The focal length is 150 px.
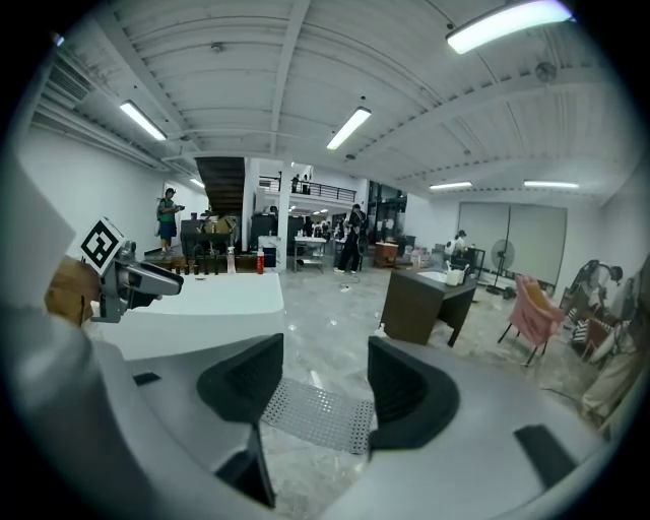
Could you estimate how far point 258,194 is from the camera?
4211 millimetres

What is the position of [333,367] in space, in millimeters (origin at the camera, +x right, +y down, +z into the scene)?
(49, 838, 1062)

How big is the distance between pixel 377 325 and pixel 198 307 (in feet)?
5.618

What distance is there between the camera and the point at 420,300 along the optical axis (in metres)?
0.915

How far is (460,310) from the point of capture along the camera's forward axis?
3.896ft

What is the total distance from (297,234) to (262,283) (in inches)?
105.92

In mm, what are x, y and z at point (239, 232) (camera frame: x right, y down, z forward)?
(-2213, -729, 3477)

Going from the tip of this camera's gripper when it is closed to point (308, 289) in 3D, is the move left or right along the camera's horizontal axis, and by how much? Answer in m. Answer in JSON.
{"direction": "left", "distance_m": 0.319}

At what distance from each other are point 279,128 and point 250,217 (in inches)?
90.08

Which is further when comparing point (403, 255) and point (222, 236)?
point (403, 255)

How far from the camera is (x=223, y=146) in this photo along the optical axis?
256.3 centimetres

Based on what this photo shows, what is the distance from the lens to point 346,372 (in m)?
1.019

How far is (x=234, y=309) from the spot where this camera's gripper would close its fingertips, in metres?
0.867

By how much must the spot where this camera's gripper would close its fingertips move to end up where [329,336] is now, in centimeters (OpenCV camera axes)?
(2.8, 70.3, 132.4)

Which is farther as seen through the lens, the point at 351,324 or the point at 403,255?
the point at 403,255

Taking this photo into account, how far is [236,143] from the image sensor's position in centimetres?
255.0

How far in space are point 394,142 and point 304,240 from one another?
260.1 cm

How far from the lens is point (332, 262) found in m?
4.426

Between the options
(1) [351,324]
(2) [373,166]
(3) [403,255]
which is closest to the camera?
(1) [351,324]

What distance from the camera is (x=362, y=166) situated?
373.5 cm

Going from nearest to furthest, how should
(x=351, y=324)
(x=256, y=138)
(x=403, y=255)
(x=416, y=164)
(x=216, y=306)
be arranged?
(x=216, y=306), (x=351, y=324), (x=256, y=138), (x=416, y=164), (x=403, y=255)

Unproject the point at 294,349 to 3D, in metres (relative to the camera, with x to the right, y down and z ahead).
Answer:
(-0.292, 0.777, 1.208)

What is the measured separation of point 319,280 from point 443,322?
2233 mm

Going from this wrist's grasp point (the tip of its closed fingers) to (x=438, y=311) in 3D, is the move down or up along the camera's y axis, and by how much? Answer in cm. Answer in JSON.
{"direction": "down", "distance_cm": 25.7}

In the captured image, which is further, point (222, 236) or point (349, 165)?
point (349, 165)

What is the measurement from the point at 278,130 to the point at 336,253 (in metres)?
3.193

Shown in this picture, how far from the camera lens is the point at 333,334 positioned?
4.819ft
